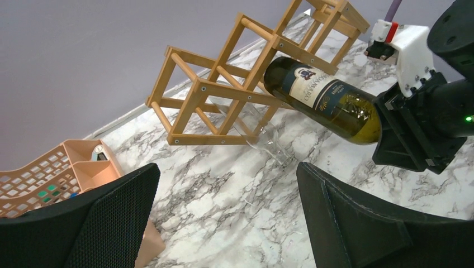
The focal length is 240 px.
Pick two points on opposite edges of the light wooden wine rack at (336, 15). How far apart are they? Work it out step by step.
Real size ~ 46.2 cm
Opposite edges: (158, 117), (366, 21)
Apparent size = sqrt((366 - 158)**2 + (117 - 21)**2) = 229 px
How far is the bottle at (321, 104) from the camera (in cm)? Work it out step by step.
Real size ~ 6.9 cm
Opposite edges: (314, 120), (335, 78)
Apparent size = sqrt((335 - 314)**2 + (120 - 78)**2) = 47 px
Depth = focal length * real size / apparent size = 240 * 6.9 / 47 = 35.2 cm
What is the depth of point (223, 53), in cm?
48.7
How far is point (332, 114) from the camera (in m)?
0.349
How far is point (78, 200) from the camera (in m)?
0.088
